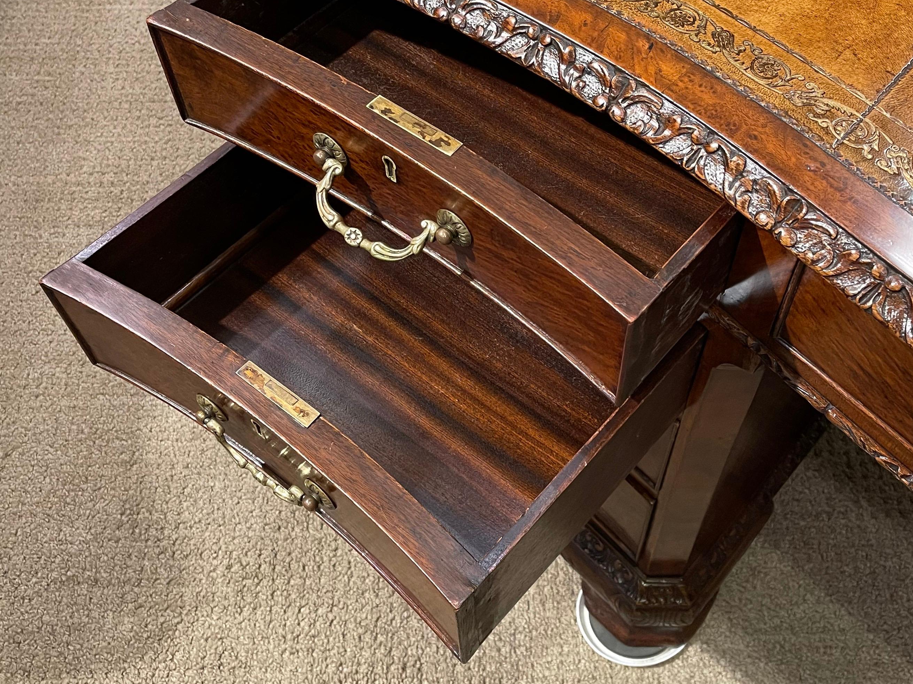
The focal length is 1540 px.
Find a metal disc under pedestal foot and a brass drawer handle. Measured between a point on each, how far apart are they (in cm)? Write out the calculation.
Metal disc under pedestal foot: pixel (615, 645), depth ≈ 144.4 cm
Brass drawer handle: pixel (354, 235), depth ≈ 102.3 cm
Gap across the image ≈ 42.5 cm
Depth gap = 144.4 − 102.3 = 42.1 cm
Total distance = √(gap across the image² + depth gap²) = √(42.5² + 42.1²) = 59.8 cm
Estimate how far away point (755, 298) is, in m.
1.00
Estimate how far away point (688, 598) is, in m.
1.38
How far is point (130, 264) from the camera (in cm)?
110.8
